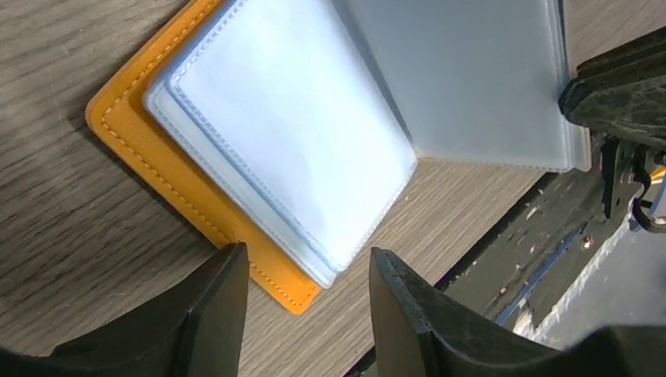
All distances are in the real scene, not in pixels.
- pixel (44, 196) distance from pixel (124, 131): 23 mm.
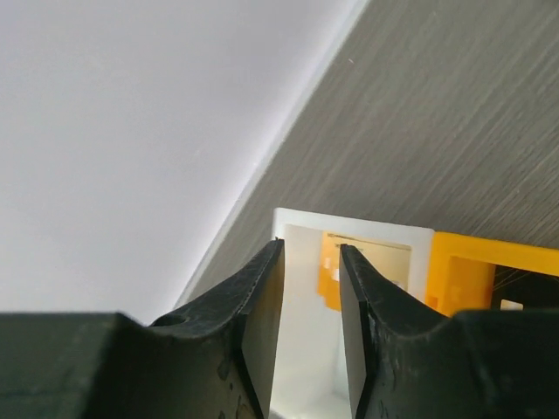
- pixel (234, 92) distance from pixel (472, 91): 208 mm.
